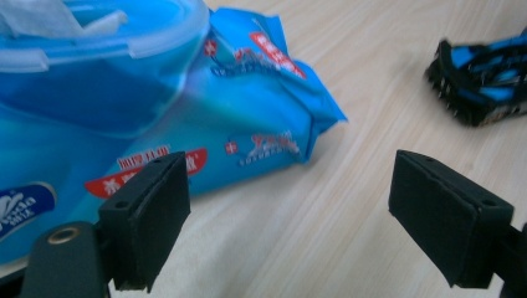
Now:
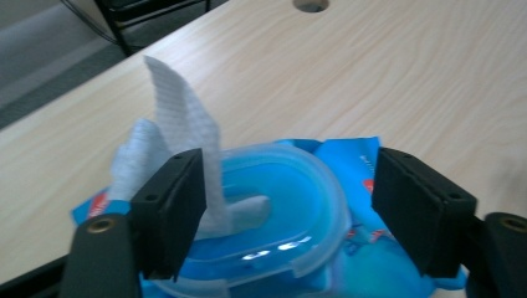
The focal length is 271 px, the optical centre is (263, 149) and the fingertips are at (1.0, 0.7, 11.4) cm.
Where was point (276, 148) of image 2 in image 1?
out of view
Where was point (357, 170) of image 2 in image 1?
[246, 27]
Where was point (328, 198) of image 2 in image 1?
[189, 11]
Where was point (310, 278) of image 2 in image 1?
[157, 76]
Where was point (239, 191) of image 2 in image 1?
[96, 14]
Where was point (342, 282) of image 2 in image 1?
[199, 90]
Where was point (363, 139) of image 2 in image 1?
[264, 18]
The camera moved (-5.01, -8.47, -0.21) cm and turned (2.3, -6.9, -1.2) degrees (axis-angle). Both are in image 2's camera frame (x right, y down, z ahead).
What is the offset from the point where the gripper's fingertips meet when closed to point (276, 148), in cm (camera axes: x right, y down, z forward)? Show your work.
In image 1: out of view, so can't triangulate
Estimated depth ≈ 15.4 cm
Right of the camera = (x - centre x) * depth / focal length = (276 - 263) * 15.4 / 271 = 0.7 cm
Down from the camera = (y - centre y) * depth / focal length = (148 - 149) * 15.4 / 271 = -0.1 cm
From the fingertips = (right, down, depth) - fingertips = (0.7, -0.1, 15.4) - (1.0, 0.7, 11.4) = (-0.3, -0.8, 4.0) cm
If I closed now, would that point be between the fingertips? no
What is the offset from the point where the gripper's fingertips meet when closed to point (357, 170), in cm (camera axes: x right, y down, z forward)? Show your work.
In image 1: (246, 27)
Lens distortion: small
With the camera's turn undone = (246, 27) rotated by (-2.3, 6.9, 1.2) degrees = (281, 40)
Parallax in y = 40 - 170 = -130 px
Pixels from centre = 40 - 149 = -109 px
Depth = (focal length * move down - pixels from centre * move ahead) / parallax = (271 * (-8.47) - (-109) * (-0.21)) / (-130) = (-2295.37 - 22.89) / (-130) = -2318.26 / (-130) = 17.8 cm
Right of the camera = (x - centre x) * depth / focal length = (357 - 263) * 17.8 / 271 = 6.2 cm
Down from the camera = (y - centre y) * depth / focal length = (170 - 149) * 17.8 / 271 = 1.4 cm
From the fingertips = (right, down, depth) - fingertips = (6.2, 1.4, 17.8) - (1.0, 0.7, 11.4) = (5.2, 0.7, 6.4) cm
If I closed now, would that point be between the fingertips? no
